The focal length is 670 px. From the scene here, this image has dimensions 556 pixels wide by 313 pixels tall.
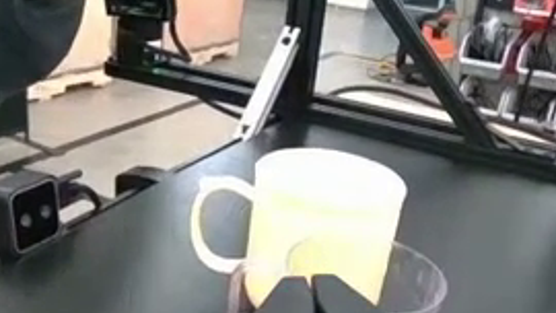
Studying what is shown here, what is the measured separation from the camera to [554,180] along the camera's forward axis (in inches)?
26.98

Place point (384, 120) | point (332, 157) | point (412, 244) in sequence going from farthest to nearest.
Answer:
point (384, 120)
point (412, 244)
point (332, 157)

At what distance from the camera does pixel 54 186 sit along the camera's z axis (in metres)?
0.447

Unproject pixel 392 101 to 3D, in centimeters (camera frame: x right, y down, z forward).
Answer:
(14.0, -6.7, 83.9)

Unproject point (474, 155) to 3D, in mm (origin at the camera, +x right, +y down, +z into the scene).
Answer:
(207, 0, 718)

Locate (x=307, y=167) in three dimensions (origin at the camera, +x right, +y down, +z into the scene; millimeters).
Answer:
(17, 7, 395)

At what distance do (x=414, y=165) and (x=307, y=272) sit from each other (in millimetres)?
358

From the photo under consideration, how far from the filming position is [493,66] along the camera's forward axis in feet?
7.463

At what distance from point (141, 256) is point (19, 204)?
0.289ft

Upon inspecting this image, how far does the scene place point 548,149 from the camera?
0.724 metres

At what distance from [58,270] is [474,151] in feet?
1.528

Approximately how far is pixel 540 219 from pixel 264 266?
32.3 centimetres

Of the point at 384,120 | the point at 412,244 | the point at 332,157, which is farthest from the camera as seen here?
the point at 384,120

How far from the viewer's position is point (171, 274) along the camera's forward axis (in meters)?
0.436

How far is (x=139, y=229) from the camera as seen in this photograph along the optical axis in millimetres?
489

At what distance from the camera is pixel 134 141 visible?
2.953 metres

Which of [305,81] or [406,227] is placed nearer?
[406,227]

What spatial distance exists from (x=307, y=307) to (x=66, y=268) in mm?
367

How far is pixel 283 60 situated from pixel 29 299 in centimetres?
44.4

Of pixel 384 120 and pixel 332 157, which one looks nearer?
pixel 332 157

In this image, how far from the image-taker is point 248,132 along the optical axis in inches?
28.18

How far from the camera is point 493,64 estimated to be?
227.9 cm

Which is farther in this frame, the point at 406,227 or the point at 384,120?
the point at 384,120
